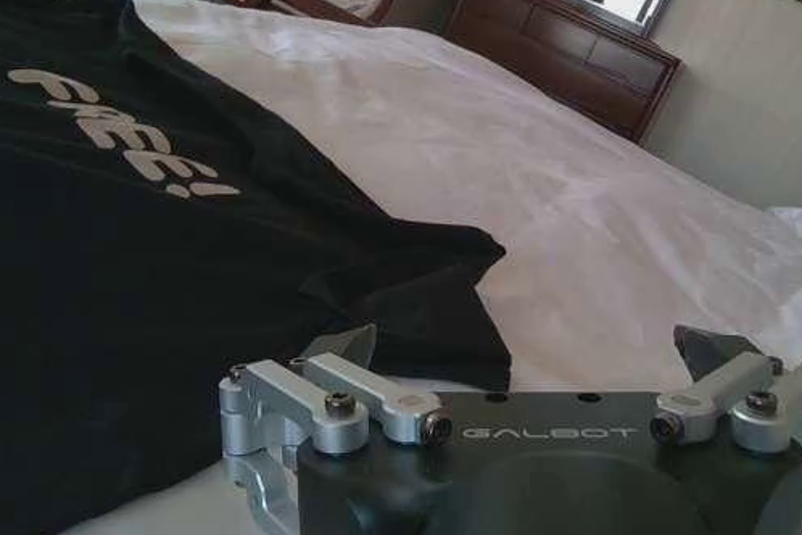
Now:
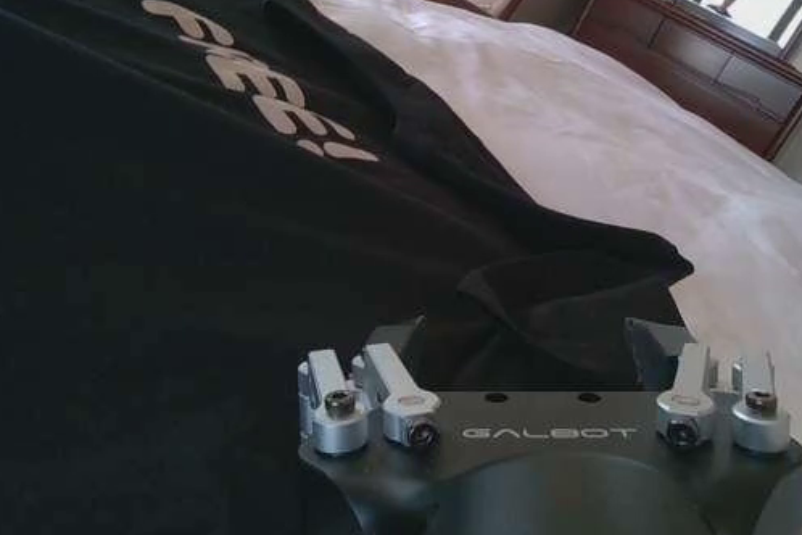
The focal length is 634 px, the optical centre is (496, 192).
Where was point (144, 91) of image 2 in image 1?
[27, 164]
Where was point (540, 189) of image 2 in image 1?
[386, 198]
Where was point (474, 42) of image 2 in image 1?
[335, 60]
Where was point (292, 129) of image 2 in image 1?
[160, 176]
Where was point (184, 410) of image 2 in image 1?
[96, 397]
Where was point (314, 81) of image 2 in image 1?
[178, 126]
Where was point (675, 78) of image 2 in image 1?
[549, 62]
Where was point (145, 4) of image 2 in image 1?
[12, 74]
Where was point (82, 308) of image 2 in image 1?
[10, 340]
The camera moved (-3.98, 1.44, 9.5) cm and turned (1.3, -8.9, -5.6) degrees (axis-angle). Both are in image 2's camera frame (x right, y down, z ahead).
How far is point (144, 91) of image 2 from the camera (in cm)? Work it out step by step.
In image 1: (27, 164)
Lens distortion: small
With the camera's turn undone = (27, 164) rotated by (-1.3, 8.9, 5.6) degrees = (169, 144)
Disparity in y = 144 - 91 = 53 px
Pixels from centre = 144 - 192 = -48 px
Depth = (focal length * move down - pixels from centre * move ahead) / disparity = (634 * 1.44 - (-48) * 9.5) / 53 = (912.96 - (-456)) / 53 = 1368.96 / 53 = 25.8 cm
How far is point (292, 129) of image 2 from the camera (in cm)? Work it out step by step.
In image 1: (160, 176)
Lens distortion: small
With the camera's turn undone = (160, 176) rotated by (-1.3, 8.9, 5.6) degrees = (280, 165)
Disparity in y = 165 - 129 = 36 px
Pixels from centre = 165 - 192 = -27 px
Depth = (focal length * move down - pixels from centre * move ahead) / disparity = (634 * 1.44 - (-27) * 9.5) / 36 = (912.96 - (-256.5)) / 36 = 1169.46 / 36 = 32.5 cm
